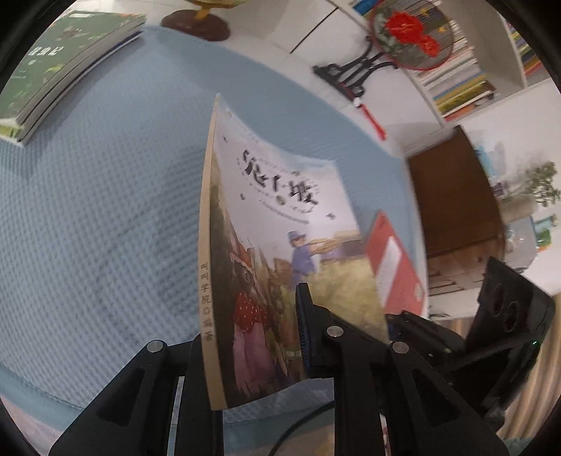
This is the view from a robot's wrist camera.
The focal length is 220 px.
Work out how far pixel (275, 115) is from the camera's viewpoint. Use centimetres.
about 24.7 centimetres
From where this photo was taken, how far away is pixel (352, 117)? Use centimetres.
about 41.2 centimetres
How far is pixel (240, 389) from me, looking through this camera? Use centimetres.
about 6.6 centimetres
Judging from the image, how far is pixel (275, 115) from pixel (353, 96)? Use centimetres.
about 33.8 centimetres
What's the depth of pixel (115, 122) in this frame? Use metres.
about 0.128 metres
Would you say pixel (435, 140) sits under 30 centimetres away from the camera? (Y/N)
N
